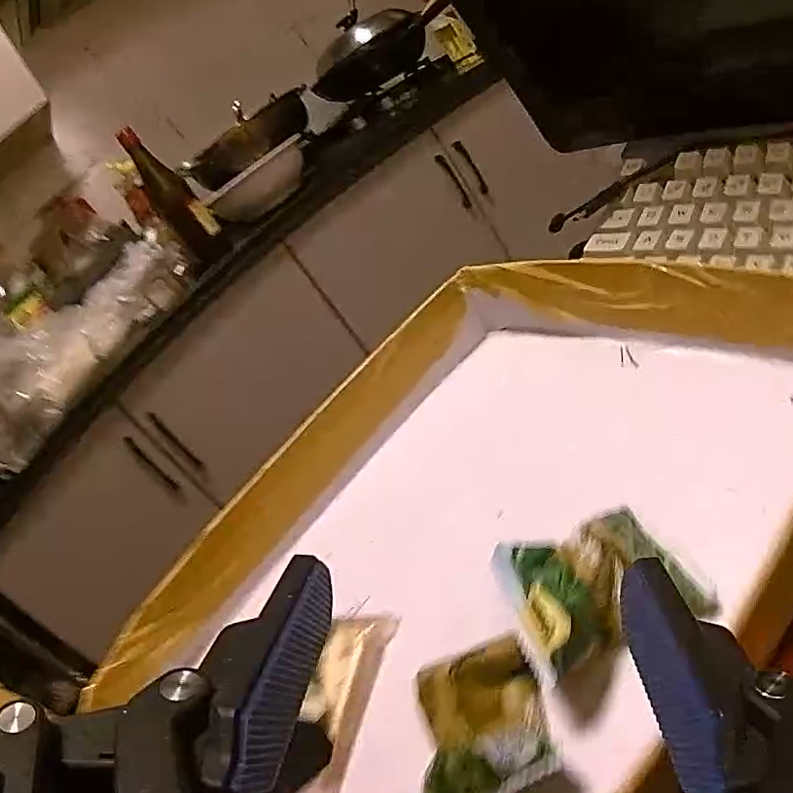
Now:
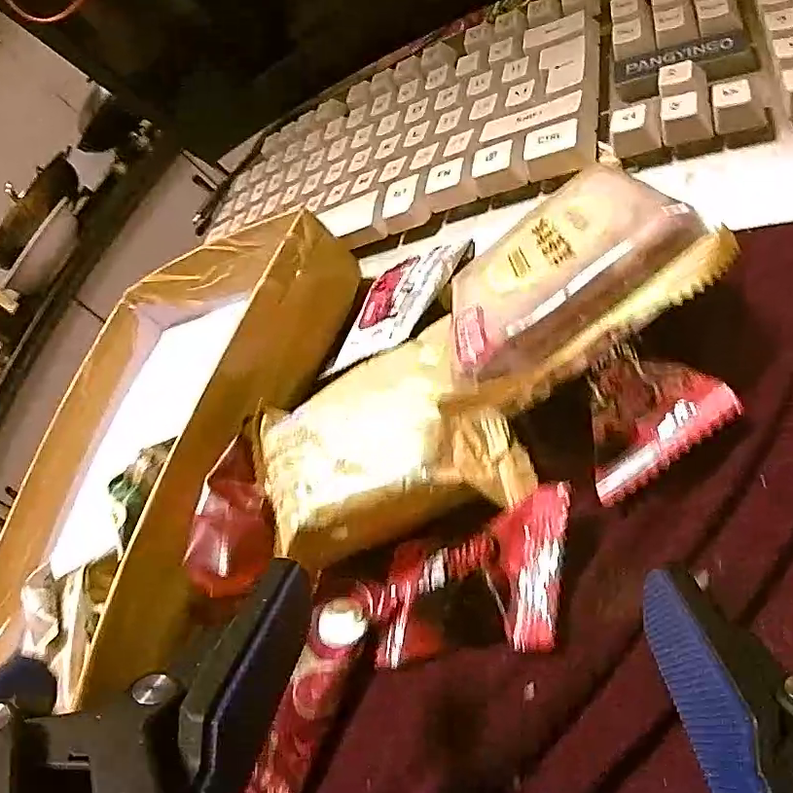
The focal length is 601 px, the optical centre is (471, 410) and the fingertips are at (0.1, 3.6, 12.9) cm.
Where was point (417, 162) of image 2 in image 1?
out of view
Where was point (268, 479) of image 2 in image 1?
out of view
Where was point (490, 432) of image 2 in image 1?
out of view
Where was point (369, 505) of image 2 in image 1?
out of view
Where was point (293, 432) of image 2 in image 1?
out of view
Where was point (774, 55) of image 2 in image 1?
out of view
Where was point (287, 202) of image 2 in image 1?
[745, 247]
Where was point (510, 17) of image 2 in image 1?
out of view
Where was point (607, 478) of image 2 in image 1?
out of view
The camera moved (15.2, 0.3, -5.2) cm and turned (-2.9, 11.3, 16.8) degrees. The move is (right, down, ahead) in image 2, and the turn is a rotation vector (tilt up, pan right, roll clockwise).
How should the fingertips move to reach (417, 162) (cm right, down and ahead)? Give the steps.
In image 1: out of view, so can't triangulate
Depth by eye ≈ 24.9 cm
Right of the camera ≈ -2.4 cm
Down from the camera ≈ -11.0 cm
Offset = (right, down, depth) - fingertips = (-2.4, -11.0, 24.9) - (0.1, 3.6, 12.9) = (-2.5, -14.6, 12.0) cm
Between the fingers? no
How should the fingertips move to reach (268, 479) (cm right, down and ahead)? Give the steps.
In image 1: out of view, so can't triangulate
Depth by eye ≈ 16.9 cm
Right of the camera ≈ -6.0 cm
Down from the camera ≈ 2.0 cm
Offset = (right, down, depth) - fingertips = (-6.0, 2.0, 16.9) - (0.1, 3.6, 12.9) = (-6.1, -1.6, 4.0) cm
Between the fingers? no
